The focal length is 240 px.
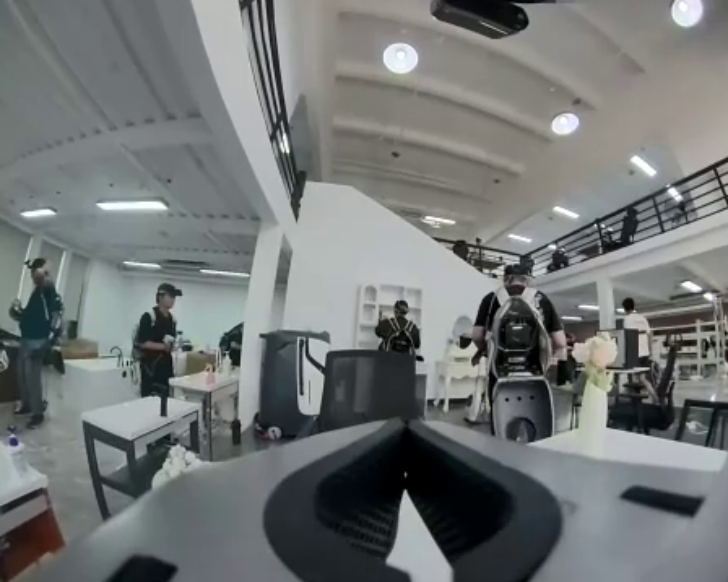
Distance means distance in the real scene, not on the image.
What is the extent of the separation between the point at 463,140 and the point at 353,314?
567.0cm

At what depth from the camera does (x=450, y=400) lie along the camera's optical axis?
386.4 centimetres

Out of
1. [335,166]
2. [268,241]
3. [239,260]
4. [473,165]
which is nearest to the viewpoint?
[268,241]

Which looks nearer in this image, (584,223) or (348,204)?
(348,204)

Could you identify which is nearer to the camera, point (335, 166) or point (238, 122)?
point (238, 122)

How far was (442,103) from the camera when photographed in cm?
481.7

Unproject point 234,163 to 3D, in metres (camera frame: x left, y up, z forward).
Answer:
(1.163, 1.117, 1.973)

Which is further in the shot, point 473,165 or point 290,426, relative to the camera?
point 473,165

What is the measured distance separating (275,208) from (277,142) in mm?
945

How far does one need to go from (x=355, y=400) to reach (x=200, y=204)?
3510mm

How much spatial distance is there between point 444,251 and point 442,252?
2.02 inches

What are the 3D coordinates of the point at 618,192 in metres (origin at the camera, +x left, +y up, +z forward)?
(-7.443, 3.096, 4.768)

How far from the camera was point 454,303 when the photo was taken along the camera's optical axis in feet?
13.762

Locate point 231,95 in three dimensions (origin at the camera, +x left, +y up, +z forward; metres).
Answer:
(0.962, 1.349, 1.390)

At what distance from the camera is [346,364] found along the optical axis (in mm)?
1294

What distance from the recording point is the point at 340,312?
388.0cm

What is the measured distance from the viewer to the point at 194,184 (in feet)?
8.881

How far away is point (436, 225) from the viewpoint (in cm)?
953.9

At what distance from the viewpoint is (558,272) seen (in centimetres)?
475.5

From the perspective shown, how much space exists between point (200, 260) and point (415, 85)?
628.0 centimetres

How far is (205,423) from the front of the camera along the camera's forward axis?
2158 mm

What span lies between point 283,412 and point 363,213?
3.331m

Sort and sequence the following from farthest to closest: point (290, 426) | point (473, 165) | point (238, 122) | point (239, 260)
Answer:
point (473, 165) > point (239, 260) > point (290, 426) > point (238, 122)
